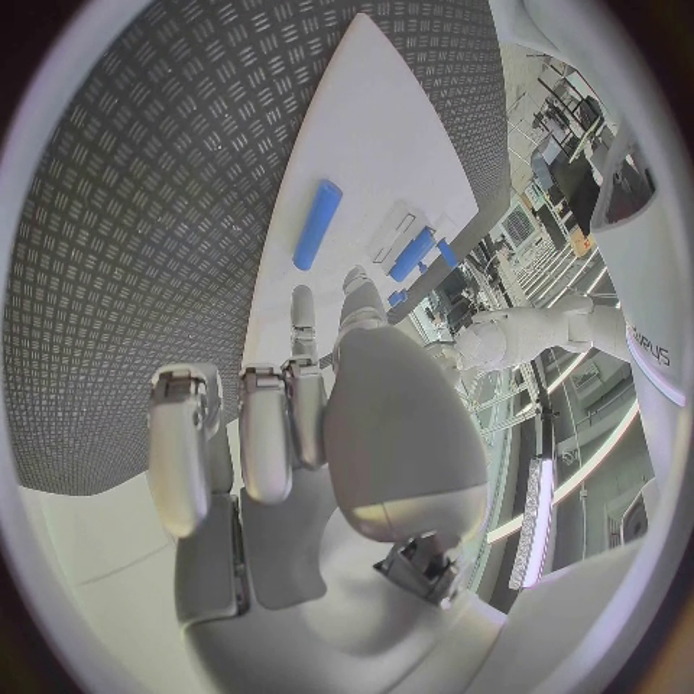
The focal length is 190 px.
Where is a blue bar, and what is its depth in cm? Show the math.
Pixel: (326, 201)
Opposite edges: (301, 269), (332, 184)
Apparent size = sqrt((332 - 301)^2 + (269 - 184)^2) = 90 px
Actual size ≈ 5.0 cm
Depth = focal length * actual size / apparent size = 190 * 5.0 / 90 = 10.6 cm
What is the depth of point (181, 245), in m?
0.078
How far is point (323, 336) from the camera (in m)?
0.324
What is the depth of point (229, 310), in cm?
14.3
